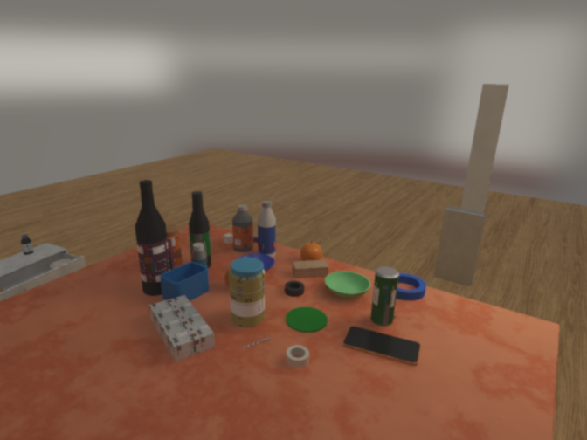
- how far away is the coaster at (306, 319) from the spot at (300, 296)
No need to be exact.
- 113 millimetres.
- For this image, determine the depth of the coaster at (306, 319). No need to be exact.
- 974 millimetres.
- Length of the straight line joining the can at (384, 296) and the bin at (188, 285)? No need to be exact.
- 483 millimetres.
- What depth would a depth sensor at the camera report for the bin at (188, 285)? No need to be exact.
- 1026 millimetres.
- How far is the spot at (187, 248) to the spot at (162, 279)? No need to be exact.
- 323 millimetres.
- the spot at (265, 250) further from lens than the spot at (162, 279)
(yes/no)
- Yes.
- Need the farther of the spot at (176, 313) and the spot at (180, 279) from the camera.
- The spot at (180, 279).
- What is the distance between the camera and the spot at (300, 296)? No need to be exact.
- 1081 millimetres.
